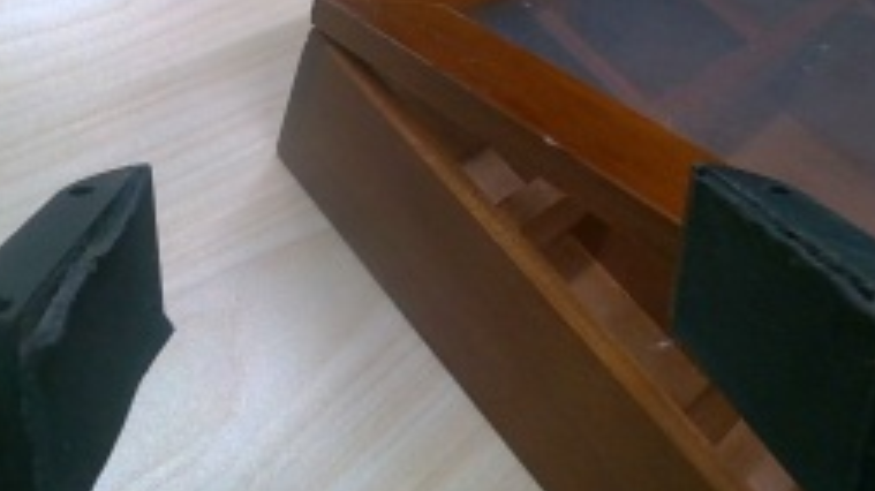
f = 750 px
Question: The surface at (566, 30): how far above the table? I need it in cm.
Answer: It's 6.0 centimetres up.

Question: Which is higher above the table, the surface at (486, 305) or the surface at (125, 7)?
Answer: The surface at (486, 305) is higher.

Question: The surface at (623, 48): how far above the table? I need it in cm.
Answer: It's 6.2 centimetres up.

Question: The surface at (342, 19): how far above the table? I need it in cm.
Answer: Its height is 5.5 centimetres.

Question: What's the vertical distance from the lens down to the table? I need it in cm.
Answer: The camera is at 18.2 centimetres.

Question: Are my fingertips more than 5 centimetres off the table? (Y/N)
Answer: Y

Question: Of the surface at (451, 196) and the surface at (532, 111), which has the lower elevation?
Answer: It's the surface at (451, 196).

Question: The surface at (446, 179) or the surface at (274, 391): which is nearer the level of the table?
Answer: The surface at (274, 391) is lower.

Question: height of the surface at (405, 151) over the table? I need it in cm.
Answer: Its height is 4.2 centimetres.

